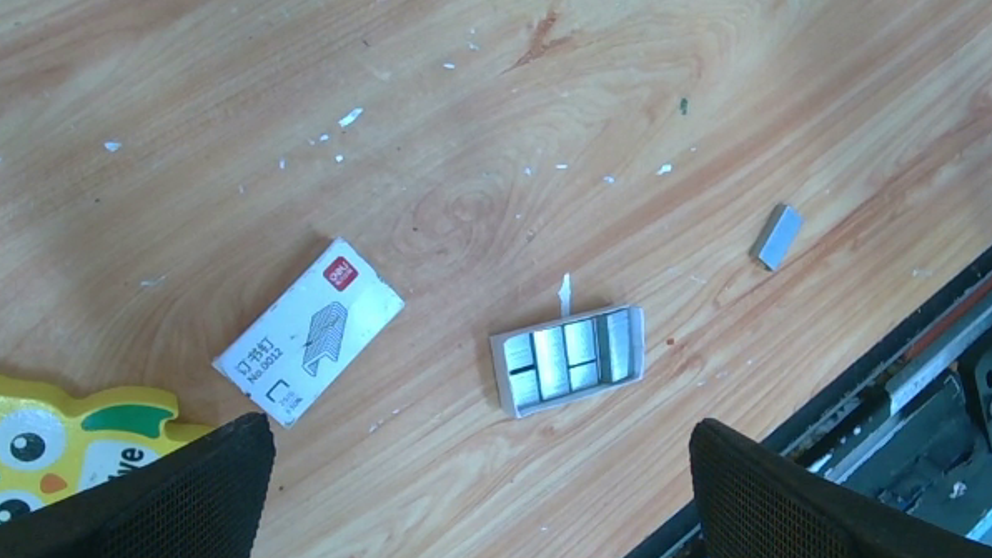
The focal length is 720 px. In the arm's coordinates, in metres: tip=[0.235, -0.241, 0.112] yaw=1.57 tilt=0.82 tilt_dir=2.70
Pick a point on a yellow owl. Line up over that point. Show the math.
Yellow owl: at (49, 445)
Spot straight below the gripper: (365, 356)
Error right in the image ≈ -0.089 m
Error up in the image ≈ -0.020 m
Image right, in the arm's axes = (cos(yaw), sin(yaw)) = (cos(1.57), sin(1.57)) = (0.001, 1.000)
Image up, in the arm's axes = (-sin(yaw), cos(yaw)) = (-1.000, 0.001)
Move = error right × image right + error up × image up = -0.089 × (0.001, 1.000) + (-0.020) × (-1.000, 0.001) = (0.020, -0.089) m
New position = tip + move = (0.235, -0.241) + (0.020, -0.089) = (0.255, -0.330) m
Length of the move = √(0.020² + (-0.089)²) = 0.091 m
Lined up already (within 0.02 m)? 0.091 ≥ 0.02, so no
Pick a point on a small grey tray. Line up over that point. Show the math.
Small grey tray: at (568, 358)
Spot straight below the gripper: (365, 356)
Error right in the image ≈ 0.081 m
Error up in the image ≈ -0.008 m
Image right, in the arm's axes = (cos(yaw), sin(yaw)) = (cos(1.57), sin(1.57)) = (0.001, 1.000)
Image up, in the arm's axes = (-sin(yaw), cos(yaw)) = (-1.000, 0.001)
Move = error right × image right + error up × image up = 0.081 × (0.001, 1.000) + (-0.008) × (-1.000, 0.001) = (0.008, 0.081) m
New position = tip + move = (0.235, -0.241) + (0.008, 0.081) = (0.243, -0.160) m
Length of the move = √(0.008² + 0.081²) = 0.081 m
Lined up already (within 0.02 m)? 0.081 ≥ 0.02, so no
